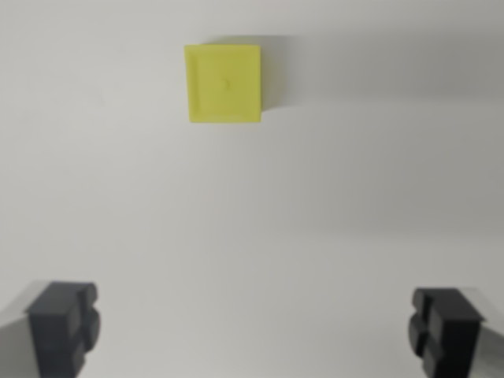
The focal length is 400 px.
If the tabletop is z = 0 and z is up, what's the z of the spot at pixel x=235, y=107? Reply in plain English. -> It's 5 centimeters up.
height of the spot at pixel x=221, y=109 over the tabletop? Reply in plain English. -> It's 5 centimeters up.
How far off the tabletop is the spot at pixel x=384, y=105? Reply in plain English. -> Its height is 0 centimeters.
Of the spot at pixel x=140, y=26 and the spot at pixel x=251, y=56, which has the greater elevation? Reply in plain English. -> It's the spot at pixel x=251, y=56.
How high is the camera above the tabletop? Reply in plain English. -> It's 35 centimeters up.
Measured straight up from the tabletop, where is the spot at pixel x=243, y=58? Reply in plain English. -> Its height is 5 centimeters.
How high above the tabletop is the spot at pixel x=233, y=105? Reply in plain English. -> Its height is 5 centimeters.
